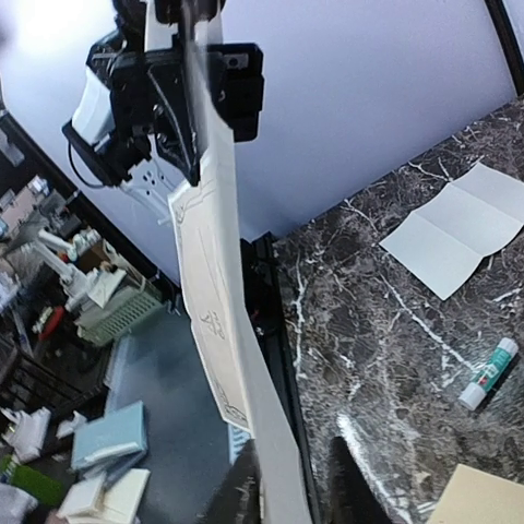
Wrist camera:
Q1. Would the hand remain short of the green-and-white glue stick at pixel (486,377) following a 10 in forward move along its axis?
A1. No.

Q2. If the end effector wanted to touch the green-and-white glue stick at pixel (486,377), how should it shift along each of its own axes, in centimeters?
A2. Right by 20.9 cm / down by 17.9 cm / forward by 20.8 cm.

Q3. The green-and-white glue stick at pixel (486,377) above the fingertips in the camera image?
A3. Yes.

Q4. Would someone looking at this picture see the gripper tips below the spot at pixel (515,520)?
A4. No.

